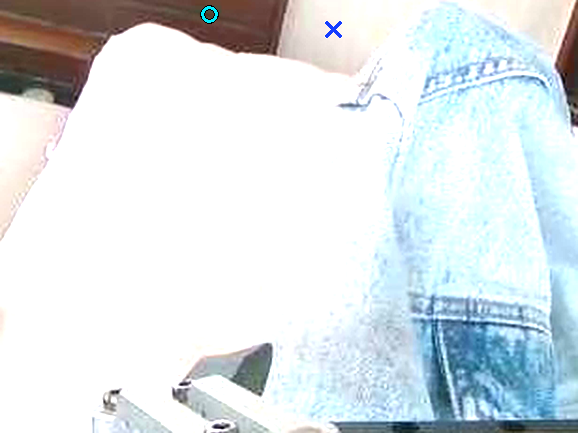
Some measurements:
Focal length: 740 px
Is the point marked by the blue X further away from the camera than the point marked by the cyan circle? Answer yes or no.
yes
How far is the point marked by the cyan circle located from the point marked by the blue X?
0.75 metres
